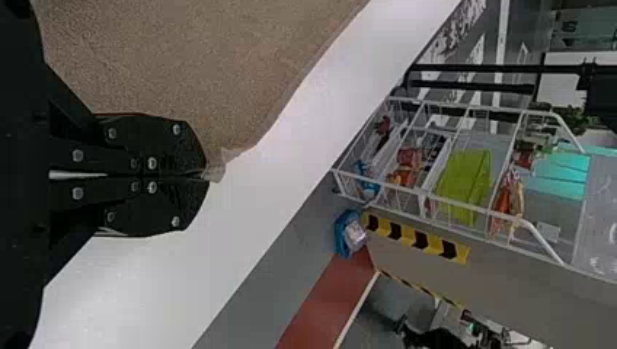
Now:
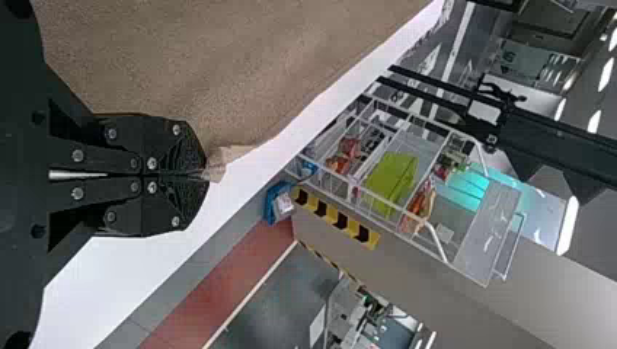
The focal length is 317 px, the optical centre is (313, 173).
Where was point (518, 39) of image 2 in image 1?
[576, 6]
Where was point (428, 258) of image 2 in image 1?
[537, 263]
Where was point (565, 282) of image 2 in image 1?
out of view
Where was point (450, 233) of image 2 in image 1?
[556, 230]
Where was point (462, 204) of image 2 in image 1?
[560, 194]
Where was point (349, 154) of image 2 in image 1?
[411, 165]
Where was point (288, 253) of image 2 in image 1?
[372, 286]
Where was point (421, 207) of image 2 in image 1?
[509, 204]
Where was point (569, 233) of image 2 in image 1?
out of view
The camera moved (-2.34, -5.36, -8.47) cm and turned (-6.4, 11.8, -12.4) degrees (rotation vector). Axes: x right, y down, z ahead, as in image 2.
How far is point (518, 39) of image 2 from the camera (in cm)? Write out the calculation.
Match in image 1: (576, 6)
Lens distortion: small
With the camera's turn undone = (576, 6) rotated by (6.4, -11.8, 12.4) degrees = (520, 36)
Shift in y = 36 - 39 = -3 px, too small to triangulate
Depth by eye: about 1022.5 cm
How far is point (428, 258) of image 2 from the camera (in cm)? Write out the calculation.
Match in image 1: (537, 263)
Lens distortion: small
With the camera's turn undone = (537, 263) rotated by (6.4, -11.8, 12.4) degrees = (429, 252)
Shift in y = 252 - 258 = -6 px, too small to triangulate
Depth by eye: about 219.8 cm
